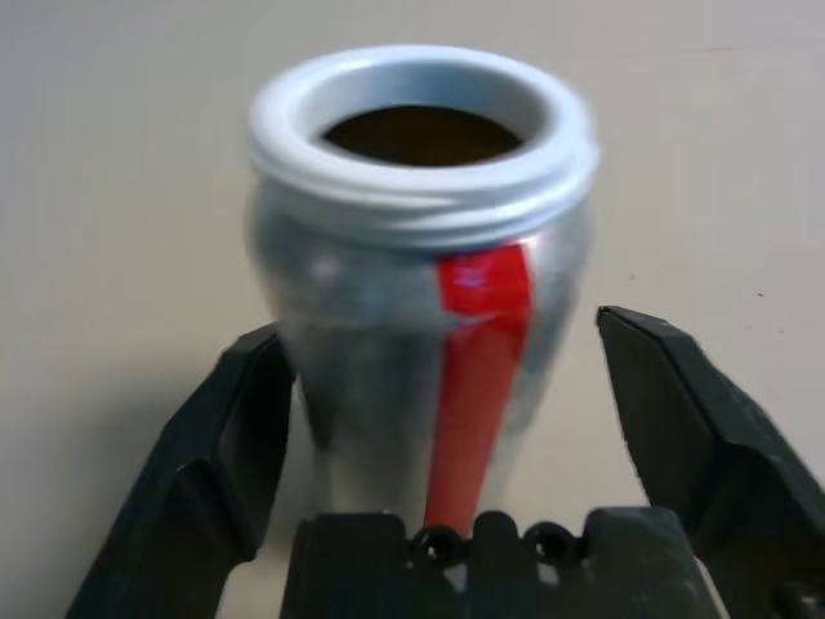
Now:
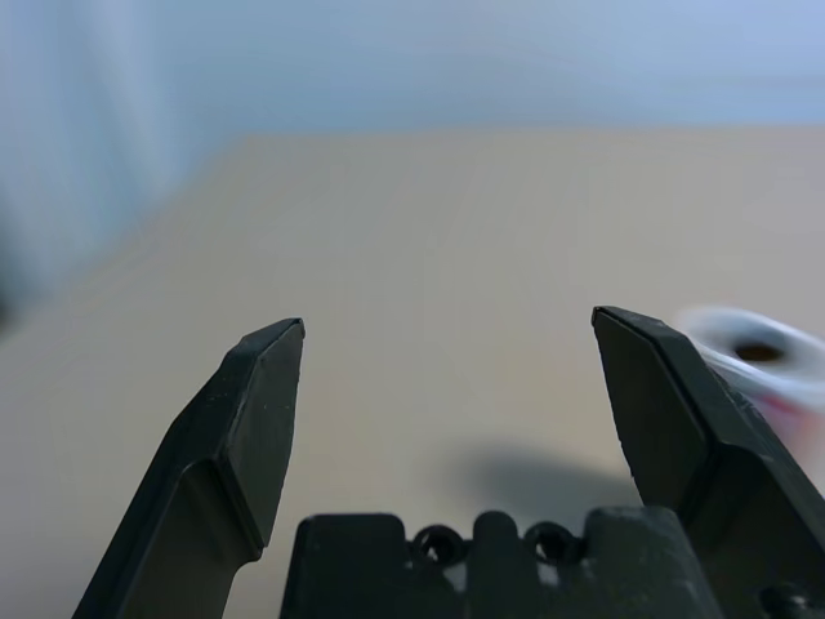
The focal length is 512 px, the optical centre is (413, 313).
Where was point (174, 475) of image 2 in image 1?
on the gripper
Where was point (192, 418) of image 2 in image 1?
on the gripper
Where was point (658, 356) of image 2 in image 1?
on the gripper
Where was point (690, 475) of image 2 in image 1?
on the gripper
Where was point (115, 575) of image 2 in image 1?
on the gripper
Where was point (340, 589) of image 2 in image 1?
on the gripper
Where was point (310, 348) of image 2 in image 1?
out of view
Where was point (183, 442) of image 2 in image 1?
on the gripper
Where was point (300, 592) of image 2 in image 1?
on the gripper
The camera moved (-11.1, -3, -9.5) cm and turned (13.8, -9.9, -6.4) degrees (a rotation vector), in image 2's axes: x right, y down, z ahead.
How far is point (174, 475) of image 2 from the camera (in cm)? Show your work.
Same point in image 1: it moves with the camera, so can't triangulate
Depth ~ 7.1 cm
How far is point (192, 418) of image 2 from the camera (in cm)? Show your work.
Same point in image 1: it moves with the camera, so can't triangulate
Depth ~ 8.1 cm
